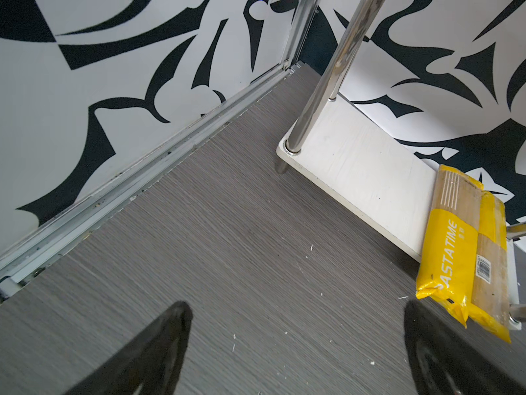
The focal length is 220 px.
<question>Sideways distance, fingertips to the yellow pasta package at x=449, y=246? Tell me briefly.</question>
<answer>That's 24.8 centimeters right.</answer>
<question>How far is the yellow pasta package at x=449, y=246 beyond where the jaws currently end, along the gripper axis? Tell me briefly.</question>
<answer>21.1 centimeters in the pointing direction.</answer>
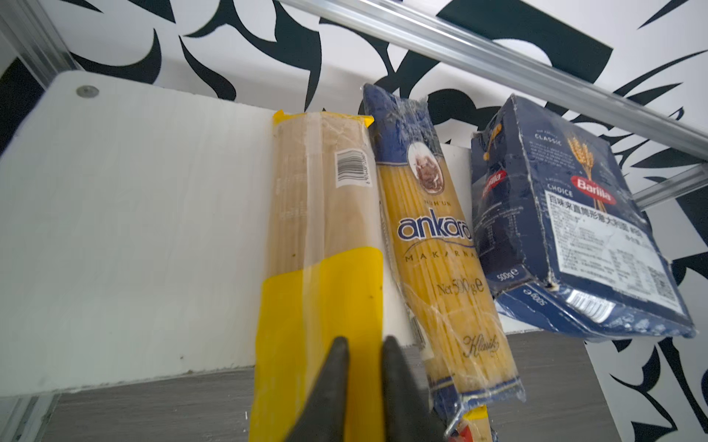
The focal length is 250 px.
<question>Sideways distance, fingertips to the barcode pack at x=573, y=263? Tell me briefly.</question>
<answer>That's 15.4 centimeters right.</answer>
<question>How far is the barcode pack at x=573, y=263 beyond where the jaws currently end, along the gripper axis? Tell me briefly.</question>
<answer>8.2 centimeters in the pointing direction.</answer>
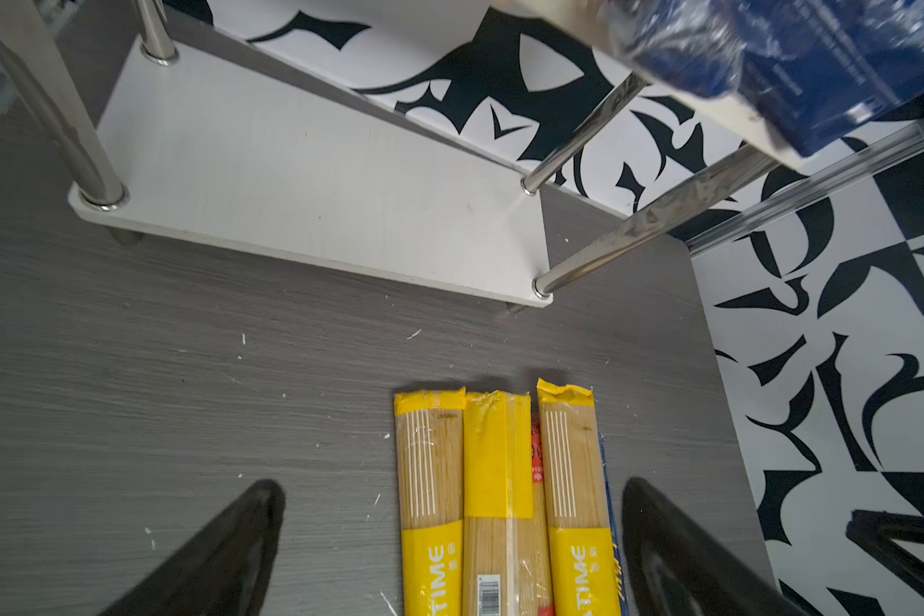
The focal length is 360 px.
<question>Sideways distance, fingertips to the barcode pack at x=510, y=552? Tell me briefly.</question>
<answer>That's 6.6 centimeters right.</answer>
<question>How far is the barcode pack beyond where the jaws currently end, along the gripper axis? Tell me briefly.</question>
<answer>14.8 centimeters in the pointing direction.</answer>
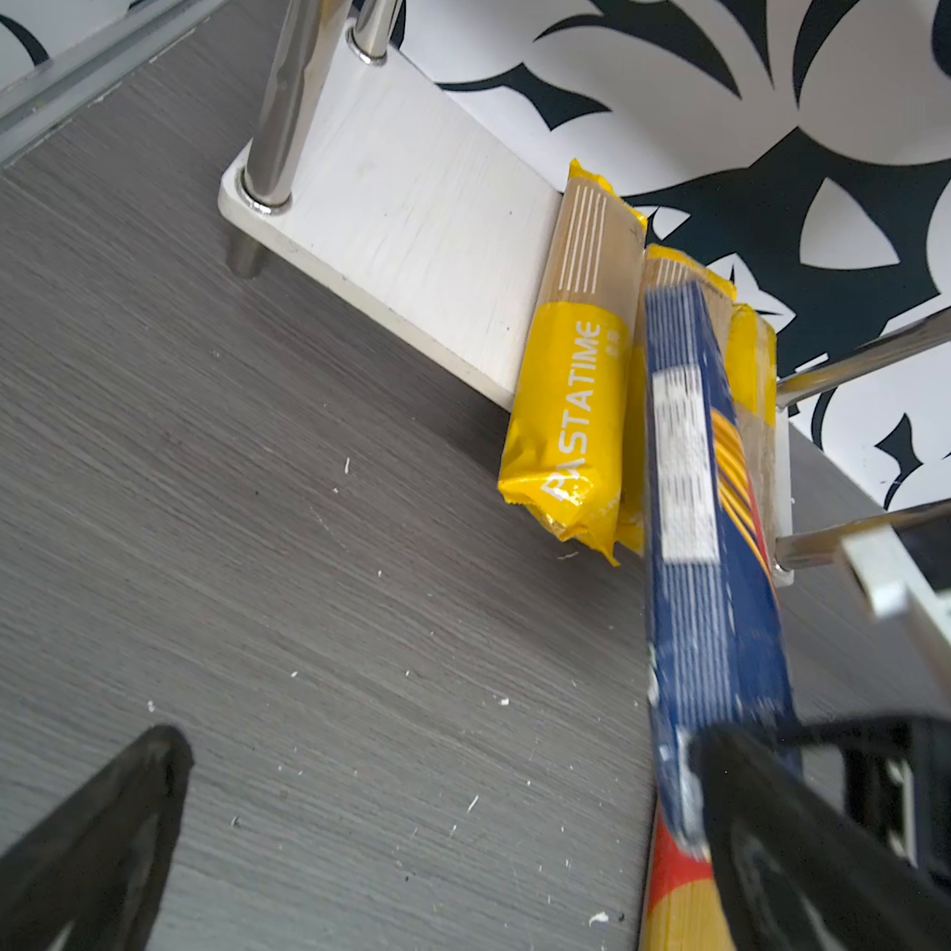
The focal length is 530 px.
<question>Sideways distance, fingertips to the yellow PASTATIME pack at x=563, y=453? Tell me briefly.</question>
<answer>That's 7.4 centimeters right.</answer>
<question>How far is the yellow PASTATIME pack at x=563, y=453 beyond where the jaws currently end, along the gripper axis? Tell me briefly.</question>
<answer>20.3 centimeters in the pointing direction.</answer>
